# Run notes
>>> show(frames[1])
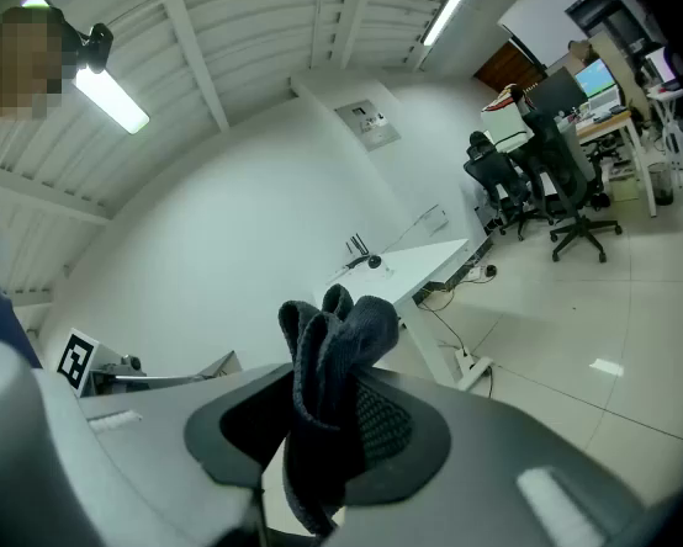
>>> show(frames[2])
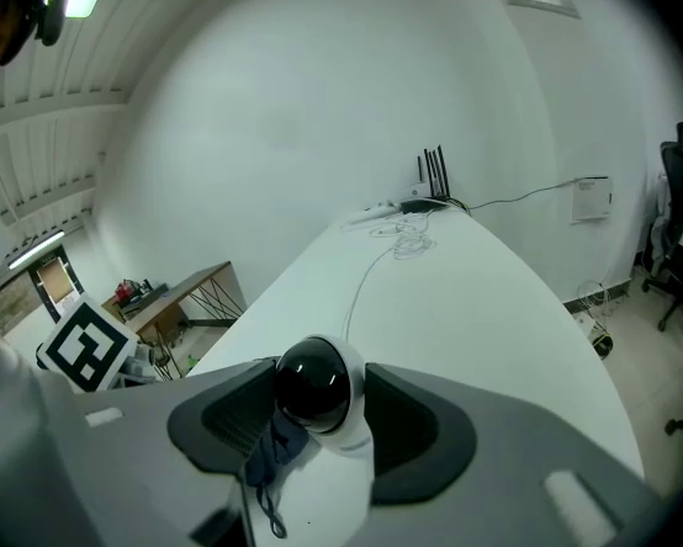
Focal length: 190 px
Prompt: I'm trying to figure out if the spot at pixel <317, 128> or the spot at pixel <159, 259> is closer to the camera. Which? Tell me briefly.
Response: It looks like the spot at pixel <317, 128> is nearer.

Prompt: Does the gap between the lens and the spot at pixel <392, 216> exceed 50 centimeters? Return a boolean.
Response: true

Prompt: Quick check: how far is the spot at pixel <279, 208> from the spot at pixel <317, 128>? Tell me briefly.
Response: Looks like 50 centimeters.

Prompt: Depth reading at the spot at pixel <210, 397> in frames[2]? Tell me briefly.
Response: Somewhere near 6 centimeters.

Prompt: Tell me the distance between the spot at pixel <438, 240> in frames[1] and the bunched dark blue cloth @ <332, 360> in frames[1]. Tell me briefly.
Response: I get 192 centimeters.

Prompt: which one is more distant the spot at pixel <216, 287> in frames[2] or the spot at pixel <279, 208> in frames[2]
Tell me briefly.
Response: The farther one is the spot at pixel <216, 287> in frames[2].

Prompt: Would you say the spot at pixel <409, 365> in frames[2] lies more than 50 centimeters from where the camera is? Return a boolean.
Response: false

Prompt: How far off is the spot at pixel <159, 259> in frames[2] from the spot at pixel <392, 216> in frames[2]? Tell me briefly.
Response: Estimated: 229 centimeters.

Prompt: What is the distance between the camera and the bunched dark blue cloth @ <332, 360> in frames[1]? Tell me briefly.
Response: Looks like 9 centimeters.

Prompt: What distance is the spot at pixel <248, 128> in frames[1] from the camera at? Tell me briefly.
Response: Its depth is about 149 centimeters.

